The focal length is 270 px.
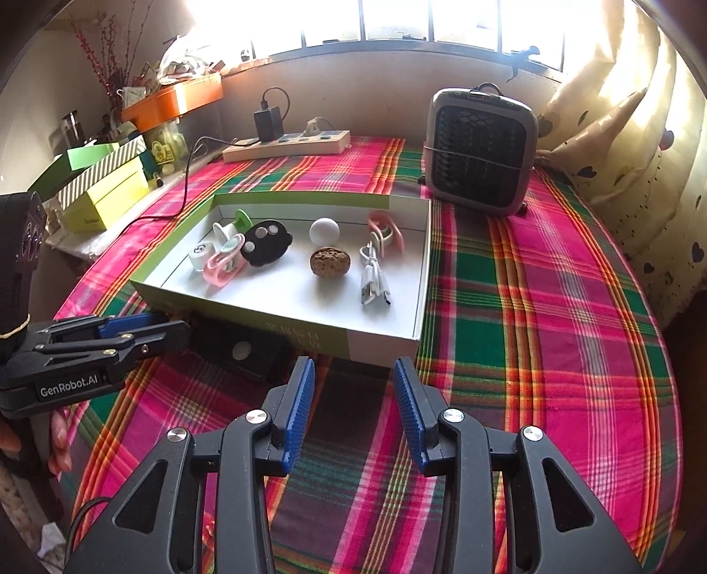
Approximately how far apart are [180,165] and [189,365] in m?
0.564

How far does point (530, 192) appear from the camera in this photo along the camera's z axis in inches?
12.34

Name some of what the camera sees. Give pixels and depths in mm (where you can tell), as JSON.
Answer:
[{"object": "small grey fan heater", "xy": [480, 150], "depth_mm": 215}, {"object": "walnut", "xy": [330, 262], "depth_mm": 191}, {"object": "shallow green-rimmed white box", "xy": [376, 336], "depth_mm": 133}, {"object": "white ball", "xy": [325, 231], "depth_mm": 223}, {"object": "USB cable", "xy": [374, 282]}, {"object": "power strip", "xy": [287, 143], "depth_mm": 414}]

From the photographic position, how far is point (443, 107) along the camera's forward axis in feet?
0.677

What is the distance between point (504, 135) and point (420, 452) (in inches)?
10.31

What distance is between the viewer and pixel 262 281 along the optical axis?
0.213 m

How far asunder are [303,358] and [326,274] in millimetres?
93

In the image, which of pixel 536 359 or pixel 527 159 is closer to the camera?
pixel 536 359

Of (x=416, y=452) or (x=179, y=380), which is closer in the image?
(x=416, y=452)

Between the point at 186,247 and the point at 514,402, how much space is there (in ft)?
1.029

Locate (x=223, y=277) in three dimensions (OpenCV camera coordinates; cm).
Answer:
(-10.8, -1.6, 21.3)

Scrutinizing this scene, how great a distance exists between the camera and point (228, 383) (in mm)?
157

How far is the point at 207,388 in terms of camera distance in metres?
0.154

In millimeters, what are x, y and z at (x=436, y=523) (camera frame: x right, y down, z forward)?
(42, 113, 96)

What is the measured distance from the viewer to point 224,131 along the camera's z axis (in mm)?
571

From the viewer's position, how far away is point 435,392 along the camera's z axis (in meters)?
0.092

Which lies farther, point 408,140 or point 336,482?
point 408,140

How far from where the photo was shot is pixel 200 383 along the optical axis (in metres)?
0.157
